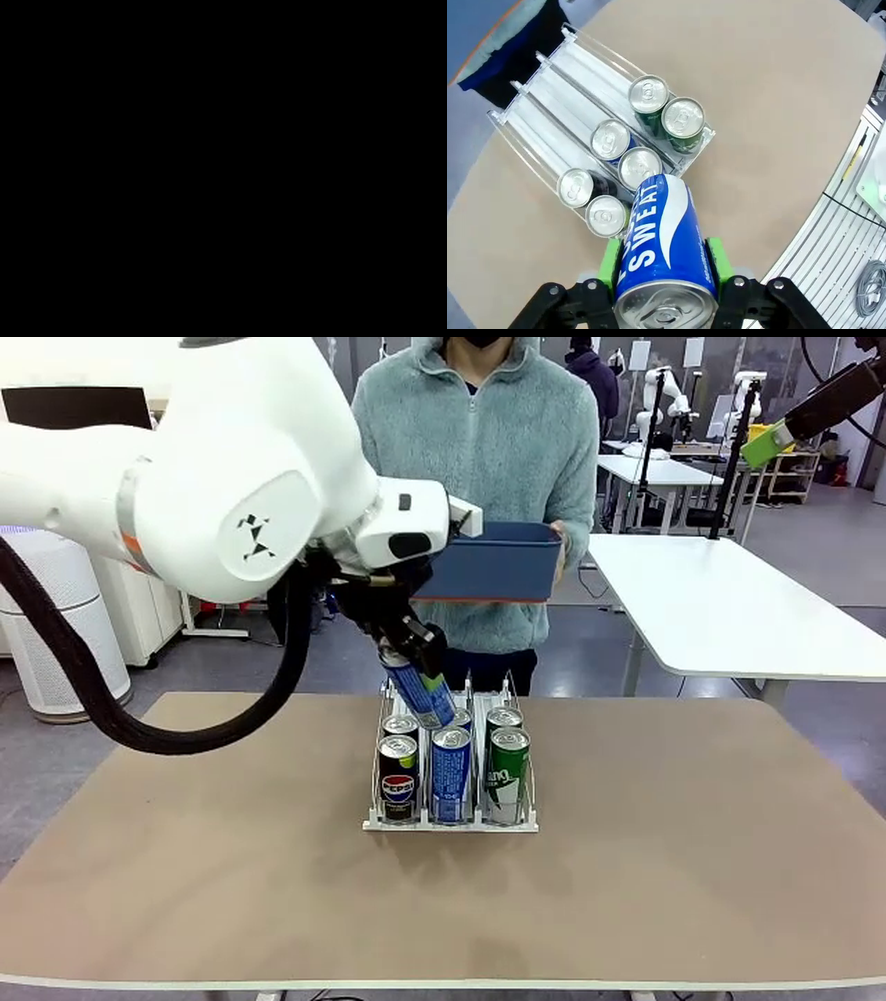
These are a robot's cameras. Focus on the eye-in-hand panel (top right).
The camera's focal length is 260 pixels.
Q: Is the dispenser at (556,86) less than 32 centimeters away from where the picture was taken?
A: No.
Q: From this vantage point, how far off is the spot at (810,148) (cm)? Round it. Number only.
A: 43
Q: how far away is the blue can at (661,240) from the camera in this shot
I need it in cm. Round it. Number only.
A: 12
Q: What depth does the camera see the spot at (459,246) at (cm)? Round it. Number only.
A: 45
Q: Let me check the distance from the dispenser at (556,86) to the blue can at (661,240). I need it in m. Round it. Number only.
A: 0.46
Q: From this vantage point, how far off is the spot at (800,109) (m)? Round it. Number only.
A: 0.44
